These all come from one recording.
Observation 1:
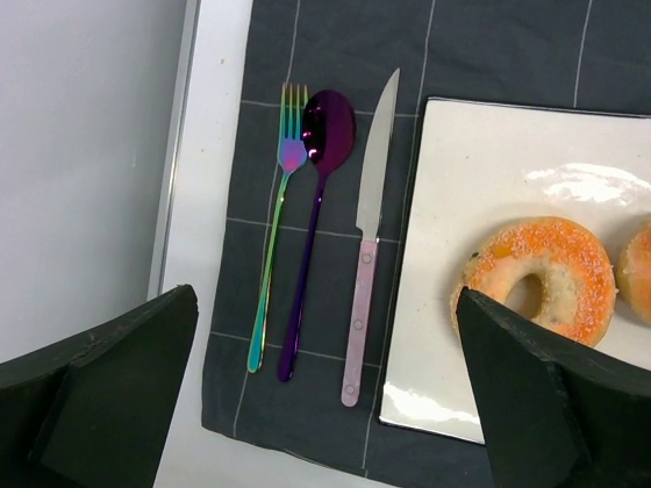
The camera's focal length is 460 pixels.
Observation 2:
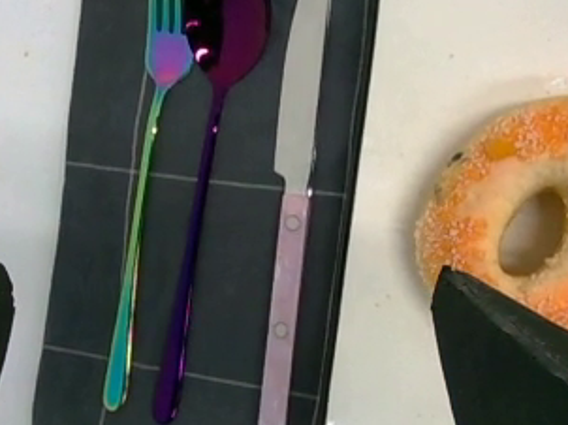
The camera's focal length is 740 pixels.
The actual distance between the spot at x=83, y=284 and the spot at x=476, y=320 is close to 0.251 m.
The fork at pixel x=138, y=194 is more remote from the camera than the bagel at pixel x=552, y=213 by 0.066 m.
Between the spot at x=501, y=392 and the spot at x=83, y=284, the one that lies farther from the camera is the spot at x=83, y=284.
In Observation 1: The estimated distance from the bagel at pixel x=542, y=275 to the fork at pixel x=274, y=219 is 0.184 m.
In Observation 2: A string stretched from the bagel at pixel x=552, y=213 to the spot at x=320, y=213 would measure 0.095 m.
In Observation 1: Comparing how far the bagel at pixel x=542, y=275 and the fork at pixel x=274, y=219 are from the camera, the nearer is the bagel.
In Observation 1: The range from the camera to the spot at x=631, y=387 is 0.067 m.
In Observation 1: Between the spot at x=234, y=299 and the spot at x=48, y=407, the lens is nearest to the spot at x=48, y=407.
